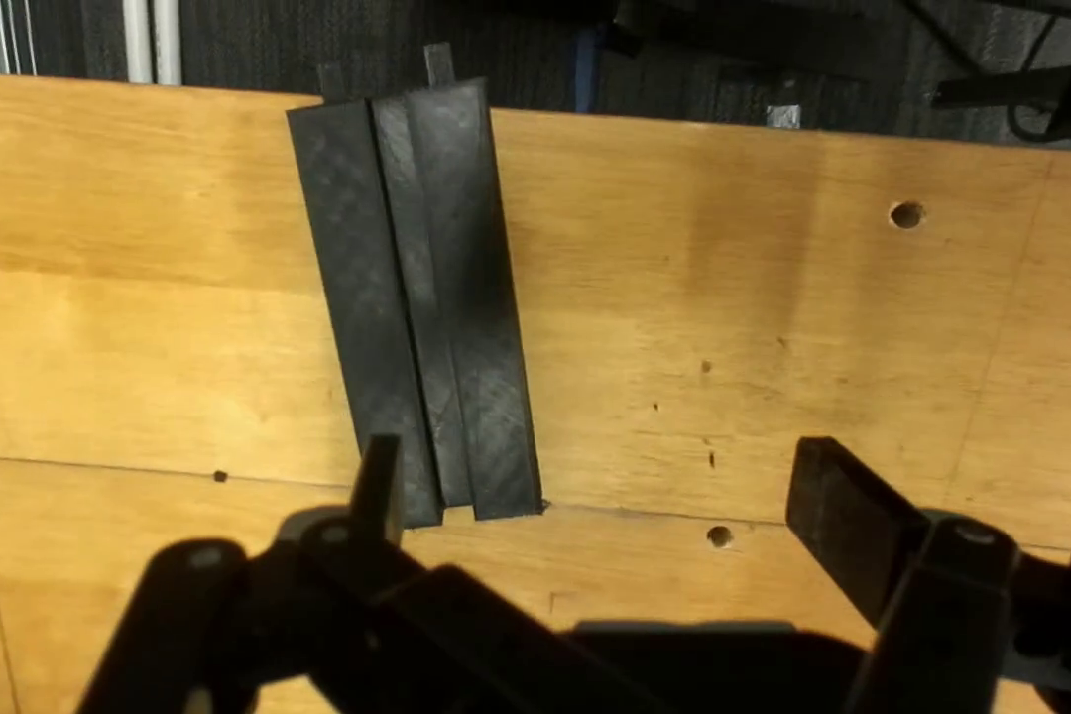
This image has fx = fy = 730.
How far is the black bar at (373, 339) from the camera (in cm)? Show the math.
Physical size ~ 15.3 cm
Edges: (326, 104), (411, 526)
Size in the image = sqrt((411 - 326)**2 + (526 - 104)**2) = 430 px
Depth = focal length * physical size / size in the image = 730 * 15.3 / 430 = 26.0 cm
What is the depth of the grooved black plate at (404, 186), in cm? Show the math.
Physical size ~ 14.7 cm
Edges: (388, 99), (461, 505)
Size in the image = sqrt((461 - 388)**2 + (505 - 99)**2) = 413 px
Depth = focal length * physical size / size in the image = 730 * 14.7 / 413 = 26.0 cm
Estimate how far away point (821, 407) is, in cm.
26.8
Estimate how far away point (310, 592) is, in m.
0.109
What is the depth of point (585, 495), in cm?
28.5
